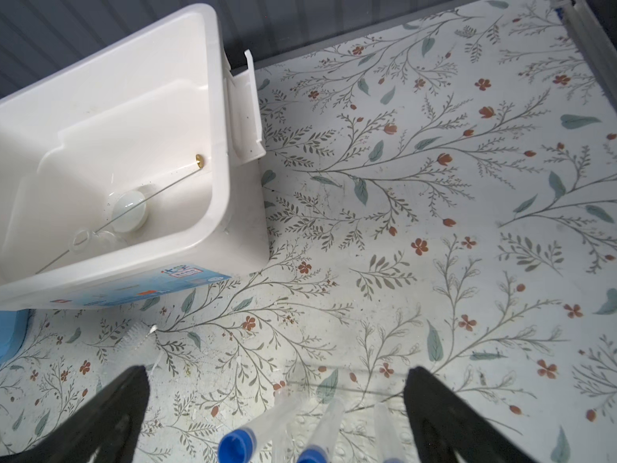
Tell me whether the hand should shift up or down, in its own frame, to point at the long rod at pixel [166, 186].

To aim directly at the long rod at pixel [166, 186], the end effector must shift, in its own frame, down.

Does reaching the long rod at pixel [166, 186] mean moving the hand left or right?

With the gripper as reference, the long rod at pixel [166, 186] sits to the left.

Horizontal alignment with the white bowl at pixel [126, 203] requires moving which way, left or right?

The white bowl at pixel [126, 203] lies to the gripper's left.

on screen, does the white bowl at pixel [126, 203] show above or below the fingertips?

In the frame, the white bowl at pixel [126, 203] is above the fingertips.

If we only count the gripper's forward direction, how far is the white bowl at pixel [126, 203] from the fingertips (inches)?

In the gripper's forward direction, the gap from the tips to the white bowl at pixel [126, 203] measures 12.6 inches.

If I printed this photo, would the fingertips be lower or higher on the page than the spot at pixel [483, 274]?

The fingertips are lower in the photo.

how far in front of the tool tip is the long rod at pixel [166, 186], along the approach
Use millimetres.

For the fingertips to be even with the long rod at pixel [166, 186], the arm must advance 341 millimetres.

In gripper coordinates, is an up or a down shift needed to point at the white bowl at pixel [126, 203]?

For pointing at the white bowl at pixel [126, 203], the required vertical shift in the tool frame is down.

